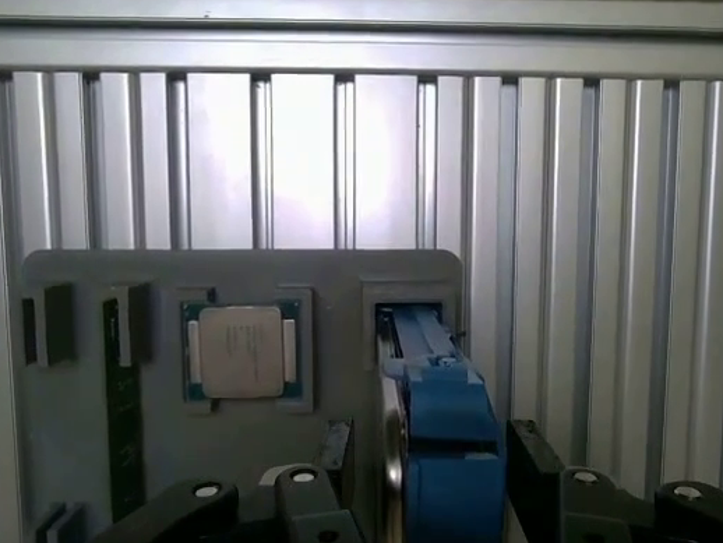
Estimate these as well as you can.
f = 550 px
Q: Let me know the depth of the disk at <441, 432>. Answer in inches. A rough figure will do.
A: Roughly 5 in
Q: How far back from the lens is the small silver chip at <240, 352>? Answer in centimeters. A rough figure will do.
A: Roughly 25 cm
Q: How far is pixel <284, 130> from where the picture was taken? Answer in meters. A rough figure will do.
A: Roughly 0.26 m
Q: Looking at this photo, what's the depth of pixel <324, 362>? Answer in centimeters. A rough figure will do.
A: Roughly 26 cm
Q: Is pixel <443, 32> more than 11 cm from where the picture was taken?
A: Yes
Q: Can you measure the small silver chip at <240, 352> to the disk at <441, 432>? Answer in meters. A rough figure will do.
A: Roughly 0.14 m
